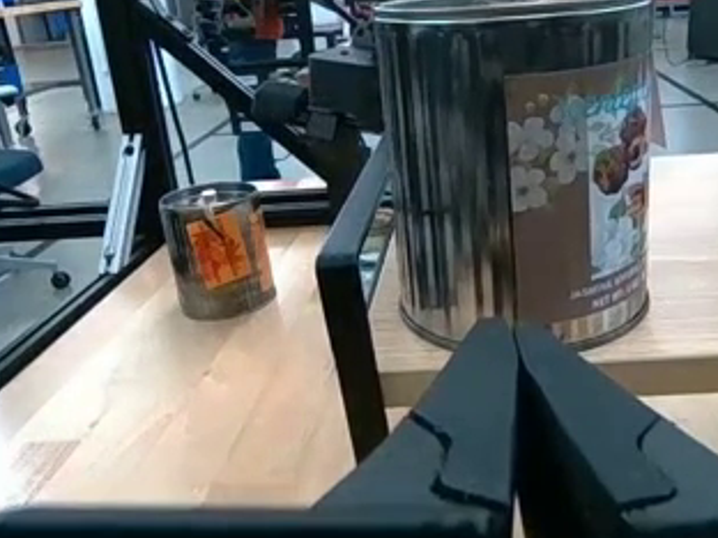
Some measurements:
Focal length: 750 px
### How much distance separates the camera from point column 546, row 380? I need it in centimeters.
About 8.3 centimeters.

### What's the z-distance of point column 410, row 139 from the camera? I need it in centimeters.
About 18.7 centimeters.

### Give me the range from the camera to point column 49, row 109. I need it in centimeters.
About 476.9 centimeters.

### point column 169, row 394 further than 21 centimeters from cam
Yes.

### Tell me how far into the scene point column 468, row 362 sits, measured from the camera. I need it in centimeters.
About 8.8 centimeters.

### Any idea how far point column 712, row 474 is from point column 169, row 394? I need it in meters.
About 0.466 meters.

